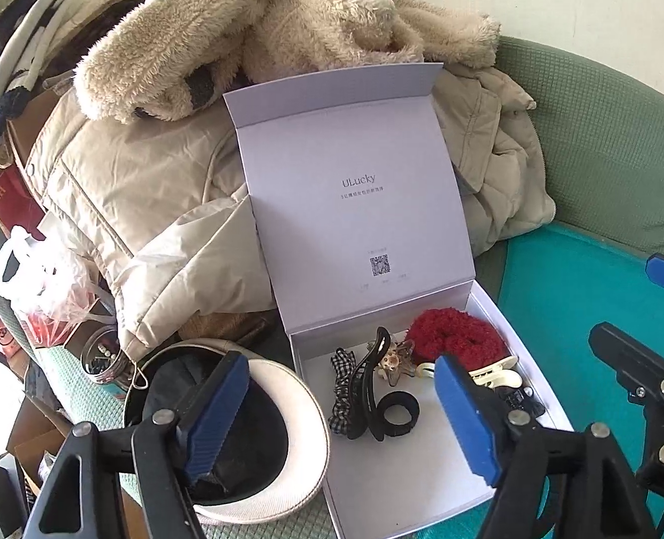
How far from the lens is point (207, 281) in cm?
28.7

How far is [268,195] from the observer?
1.111ft

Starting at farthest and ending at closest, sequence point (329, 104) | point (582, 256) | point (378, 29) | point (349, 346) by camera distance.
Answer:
point (582, 256) → point (349, 346) → point (329, 104) → point (378, 29)

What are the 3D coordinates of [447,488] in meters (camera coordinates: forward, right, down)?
(0.251, 0.121, 0.235)

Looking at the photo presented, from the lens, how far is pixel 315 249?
1.147 ft

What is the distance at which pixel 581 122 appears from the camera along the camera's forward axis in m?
0.409

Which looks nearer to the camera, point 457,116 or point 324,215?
point 324,215

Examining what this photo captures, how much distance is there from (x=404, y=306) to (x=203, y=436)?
32.7cm

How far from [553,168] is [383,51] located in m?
0.463

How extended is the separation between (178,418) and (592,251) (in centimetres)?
69.5

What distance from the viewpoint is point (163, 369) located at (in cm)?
33.0

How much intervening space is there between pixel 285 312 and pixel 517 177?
1.418 ft

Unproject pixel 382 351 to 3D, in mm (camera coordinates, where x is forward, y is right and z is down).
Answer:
(333, 56, 92)

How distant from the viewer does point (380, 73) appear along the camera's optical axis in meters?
0.294

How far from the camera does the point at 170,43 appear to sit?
0.210m

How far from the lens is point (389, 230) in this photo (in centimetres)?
35.6

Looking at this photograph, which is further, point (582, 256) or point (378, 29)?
point (582, 256)

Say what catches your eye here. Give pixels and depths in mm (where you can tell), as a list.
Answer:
- checked hair tie (341, 397)
- teal mat (571, 307): 385 mm
- black band (399, 414)
- red fuzzy scrunchie (456, 334): 340 mm
- fleece (266, 22): 269 mm
- white gift box (397, 502): 250 mm
